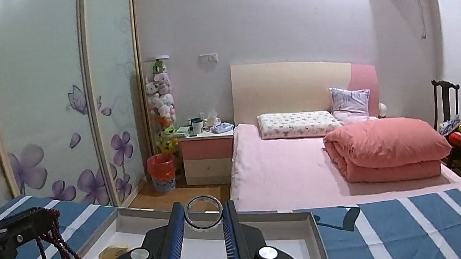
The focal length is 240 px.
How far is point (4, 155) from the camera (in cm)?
73.7
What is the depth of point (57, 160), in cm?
115.4
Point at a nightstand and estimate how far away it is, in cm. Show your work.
Position in the image: (207, 152)
Opposite edges: (206, 131), (208, 184)
Span in pixels = sqrt((208 - 206)^2 + (184 - 131)^2) = 53 px
True span: about 46.8 cm
Depth = focal length * true span / span in pixels = 240 * 46.8 / 53 = 211.9 cm
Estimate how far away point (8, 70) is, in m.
0.768
